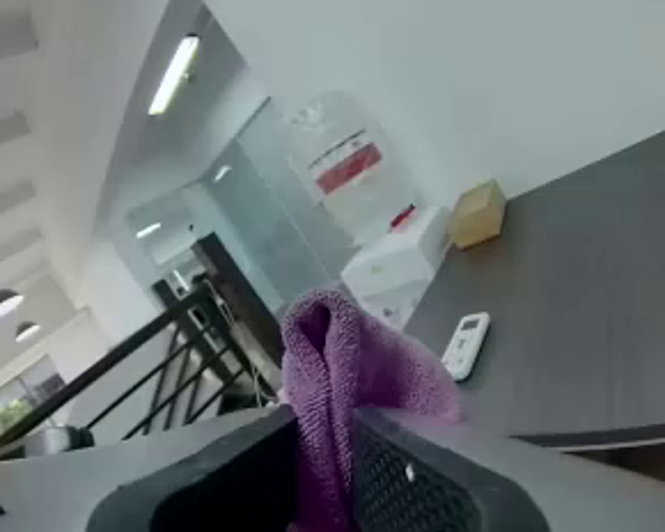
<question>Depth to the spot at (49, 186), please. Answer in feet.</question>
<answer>9.8 feet</answer>
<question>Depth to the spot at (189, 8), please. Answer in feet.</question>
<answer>4.0 feet</answer>
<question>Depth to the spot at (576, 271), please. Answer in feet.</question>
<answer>1.6 feet</answer>
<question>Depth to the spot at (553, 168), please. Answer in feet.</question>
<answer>2.8 feet</answer>
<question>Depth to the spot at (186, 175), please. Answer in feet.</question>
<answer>13.4 feet</answer>
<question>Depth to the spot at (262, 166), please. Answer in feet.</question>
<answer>11.9 feet</answer>
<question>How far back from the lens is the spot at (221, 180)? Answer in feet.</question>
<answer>13.4 feet</answer>
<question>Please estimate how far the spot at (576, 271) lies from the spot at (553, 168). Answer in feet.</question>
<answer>1.6 feet</answer>
